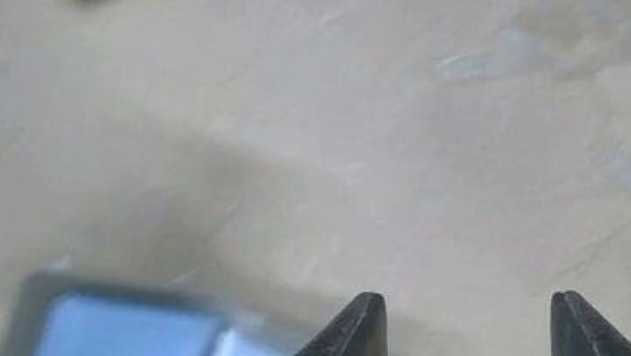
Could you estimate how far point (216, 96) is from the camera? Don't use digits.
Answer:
Thirty-four centimetres.
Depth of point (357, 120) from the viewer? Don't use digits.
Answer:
Thirty-two centimetres.
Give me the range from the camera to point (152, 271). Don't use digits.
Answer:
Thirty-four centimetres.
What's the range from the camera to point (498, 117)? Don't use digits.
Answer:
Thirty-one centimetres.
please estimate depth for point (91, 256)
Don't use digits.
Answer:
Thirty-five centimetres.
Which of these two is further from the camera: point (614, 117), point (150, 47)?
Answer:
Point (150, 47).
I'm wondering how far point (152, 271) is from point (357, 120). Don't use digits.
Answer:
Eleven centimetres.
